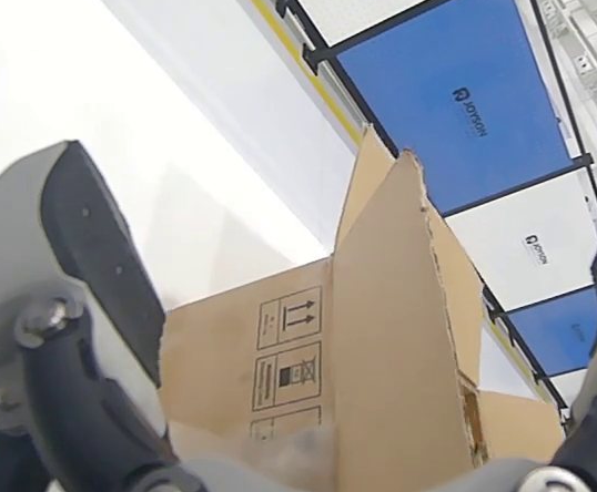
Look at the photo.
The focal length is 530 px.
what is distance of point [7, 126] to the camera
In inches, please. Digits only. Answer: 14.5
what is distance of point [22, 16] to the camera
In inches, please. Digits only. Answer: 15.8
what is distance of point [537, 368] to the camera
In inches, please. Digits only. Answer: 193.5
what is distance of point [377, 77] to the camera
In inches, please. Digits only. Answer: 106.8
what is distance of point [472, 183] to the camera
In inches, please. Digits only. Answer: 128.4
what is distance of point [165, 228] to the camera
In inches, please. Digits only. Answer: 18.7
